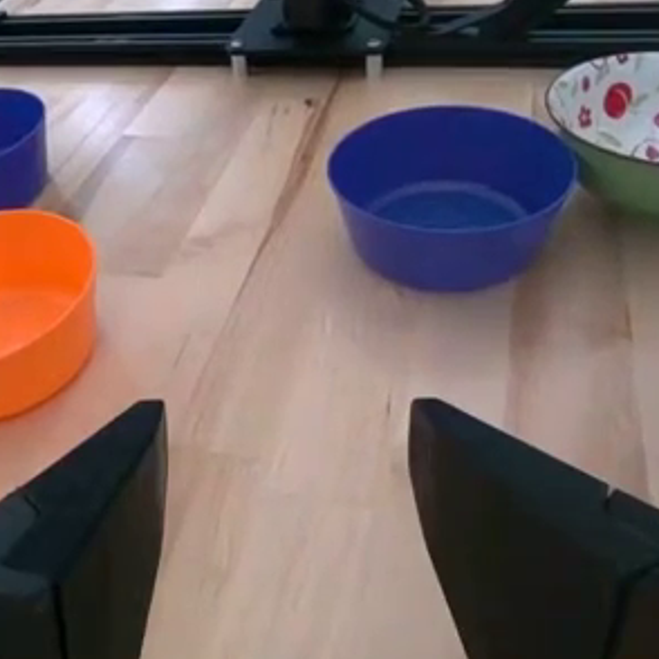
Check whether the width of the blue bowl @ (453, 173) is under 10 in. Return a boolean. True
Range to the blue bowl @ (453, 173)? I need it in inches. Around 16.7 in
